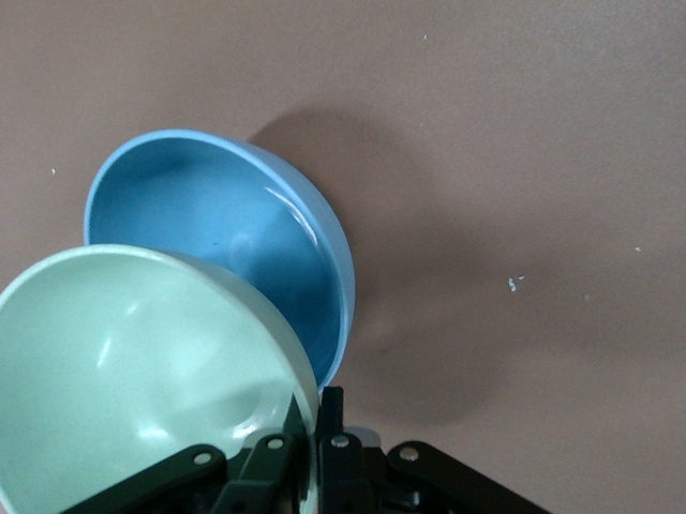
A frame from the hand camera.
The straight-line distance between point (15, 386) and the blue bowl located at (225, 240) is ten centimetres.
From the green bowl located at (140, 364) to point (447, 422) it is fifteen centimetres.
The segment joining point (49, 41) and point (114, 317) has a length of seventeen centimetres.
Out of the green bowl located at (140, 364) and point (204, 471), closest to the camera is point (204, 471).
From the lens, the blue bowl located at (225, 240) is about twenty-one centimetres away.
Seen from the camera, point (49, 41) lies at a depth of twenty-four centimetres.
